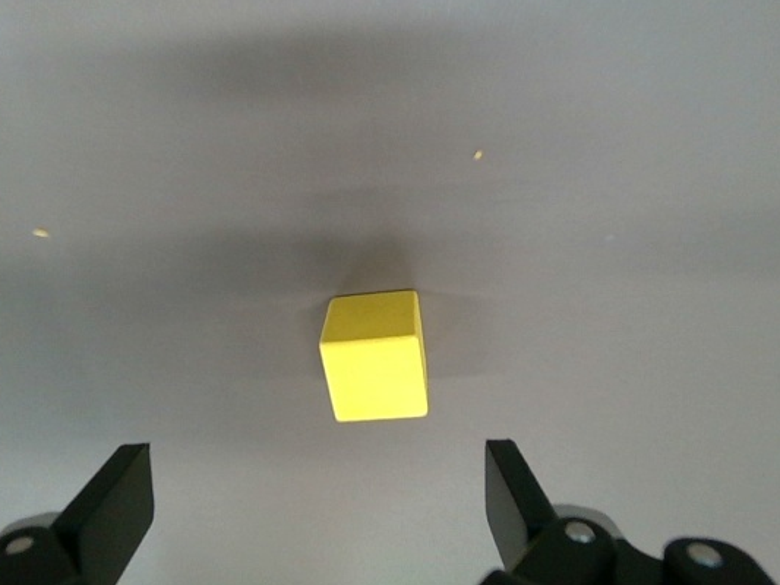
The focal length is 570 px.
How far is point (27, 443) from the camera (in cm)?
39.9
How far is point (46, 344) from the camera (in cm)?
36.0
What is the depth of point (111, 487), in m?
0.125
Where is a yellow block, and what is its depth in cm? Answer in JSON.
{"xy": [370, 341], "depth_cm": 27.4}
